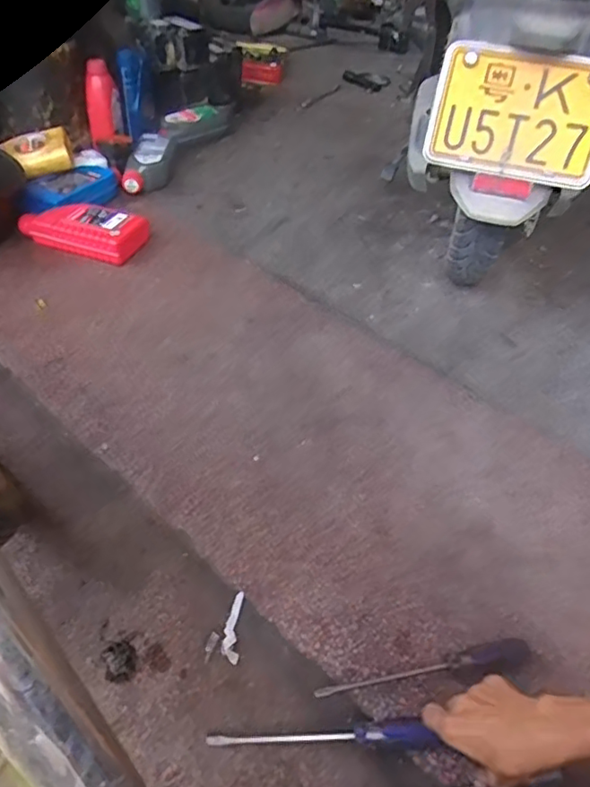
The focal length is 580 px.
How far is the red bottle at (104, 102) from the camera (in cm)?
128.7
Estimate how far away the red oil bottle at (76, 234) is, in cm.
114.7
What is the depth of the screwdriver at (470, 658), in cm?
61.9
